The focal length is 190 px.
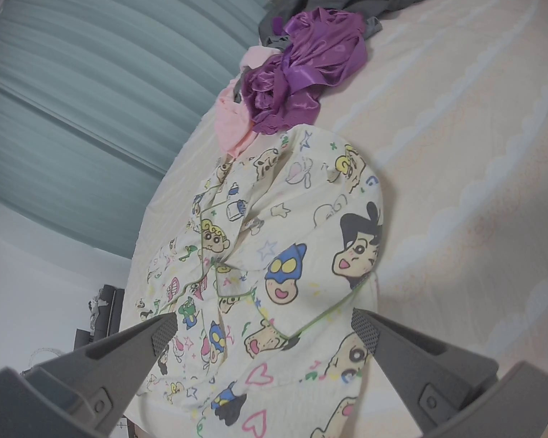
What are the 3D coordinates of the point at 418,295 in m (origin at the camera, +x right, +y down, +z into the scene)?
(0.091, 0.047, 0.095)

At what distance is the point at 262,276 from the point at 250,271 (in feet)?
0.127

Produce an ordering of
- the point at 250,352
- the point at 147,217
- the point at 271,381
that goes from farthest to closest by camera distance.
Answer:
the point at 147,217 > the point at 250,352 > the point at 271,381

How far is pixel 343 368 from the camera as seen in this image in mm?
102

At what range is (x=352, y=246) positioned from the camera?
0.378 ft

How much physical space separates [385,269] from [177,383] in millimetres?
329

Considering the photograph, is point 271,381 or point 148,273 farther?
point 148,273

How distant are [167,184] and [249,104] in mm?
836

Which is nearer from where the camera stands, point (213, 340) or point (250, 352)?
point (250, 352)

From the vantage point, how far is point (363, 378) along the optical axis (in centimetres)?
9.3

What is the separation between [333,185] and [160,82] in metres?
1.560

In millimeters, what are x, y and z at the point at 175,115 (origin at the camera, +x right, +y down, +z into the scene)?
(-757, -821, 1229)

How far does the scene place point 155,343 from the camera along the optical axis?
63mm

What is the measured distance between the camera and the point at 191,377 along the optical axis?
7.67 inches

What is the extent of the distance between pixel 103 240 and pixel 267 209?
2.667m

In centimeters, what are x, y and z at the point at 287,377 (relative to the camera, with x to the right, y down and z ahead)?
(1.3, 12.6, 12.0)

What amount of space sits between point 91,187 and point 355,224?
2.226 m

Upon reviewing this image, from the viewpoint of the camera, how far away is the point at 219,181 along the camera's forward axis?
342mm

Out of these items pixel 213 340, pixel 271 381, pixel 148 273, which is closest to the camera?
pixel 271 381

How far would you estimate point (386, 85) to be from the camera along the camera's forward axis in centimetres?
17.0

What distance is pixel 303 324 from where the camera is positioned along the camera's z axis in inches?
5.17

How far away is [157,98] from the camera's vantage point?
1.093m

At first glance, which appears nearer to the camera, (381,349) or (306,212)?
(381,349)
